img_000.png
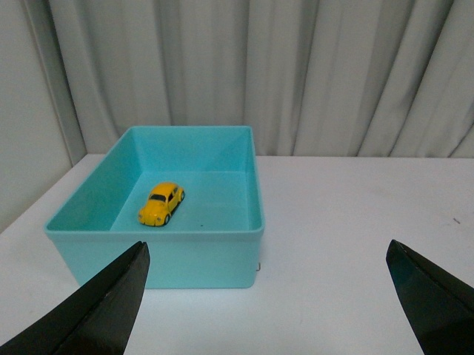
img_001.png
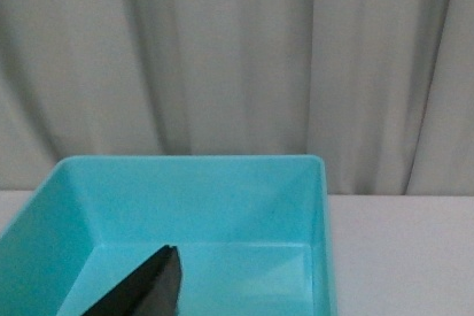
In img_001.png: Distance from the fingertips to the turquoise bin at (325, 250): 0.22 m.
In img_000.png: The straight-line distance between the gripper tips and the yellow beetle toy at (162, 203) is 0.38 m.
